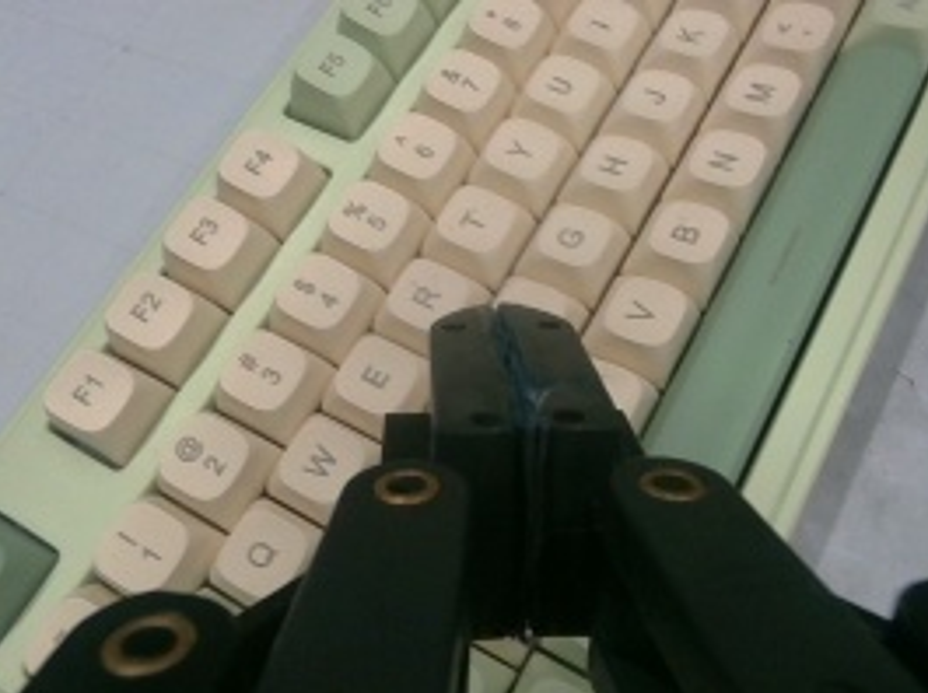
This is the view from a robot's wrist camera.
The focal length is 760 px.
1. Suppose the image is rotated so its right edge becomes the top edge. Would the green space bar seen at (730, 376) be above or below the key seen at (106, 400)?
Above.
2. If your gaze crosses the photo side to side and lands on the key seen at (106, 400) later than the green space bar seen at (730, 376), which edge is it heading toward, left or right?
Left.
